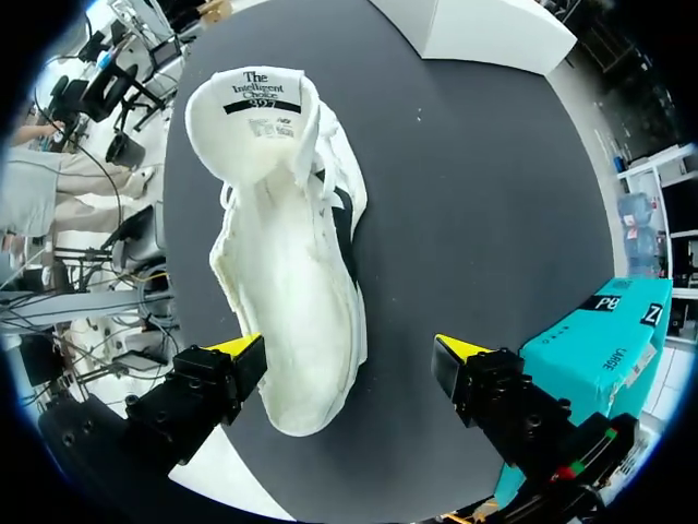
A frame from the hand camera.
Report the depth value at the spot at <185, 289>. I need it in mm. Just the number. 230
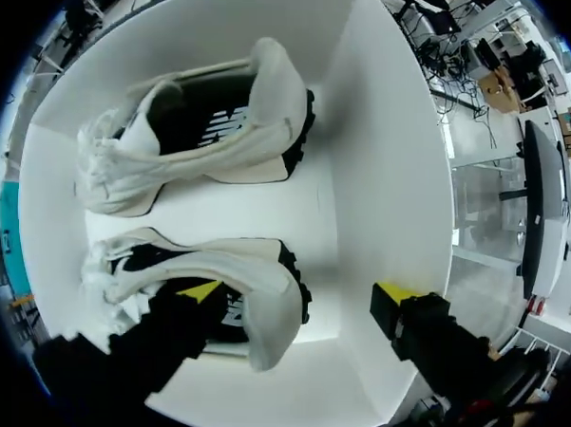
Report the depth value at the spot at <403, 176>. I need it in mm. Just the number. 90
